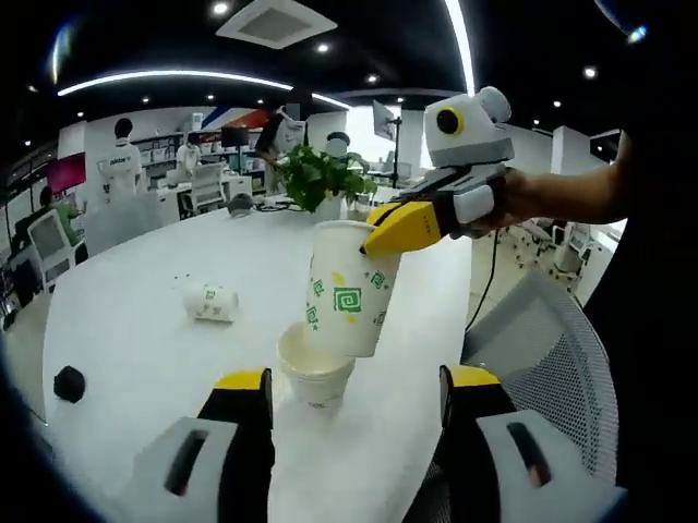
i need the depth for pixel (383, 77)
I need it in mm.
From where the picture was taken, pixel (383, 77) is about 3640 millimeters away.

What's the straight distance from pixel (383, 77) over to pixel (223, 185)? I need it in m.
Pixel (383, 77) and pixel (223, 185) sit about 3.776 meters from each other.

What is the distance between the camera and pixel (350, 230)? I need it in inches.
The camera sees pixel (350, 230) at a depth of 5.5 inches.

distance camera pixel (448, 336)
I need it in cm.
Pixel (448, 336) sits 35.8 centimeters from the camera.

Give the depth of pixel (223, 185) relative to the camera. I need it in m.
The z-distance from the camera to pixel (223, 185) is 2.668 meters.

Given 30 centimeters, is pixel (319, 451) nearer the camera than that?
yep

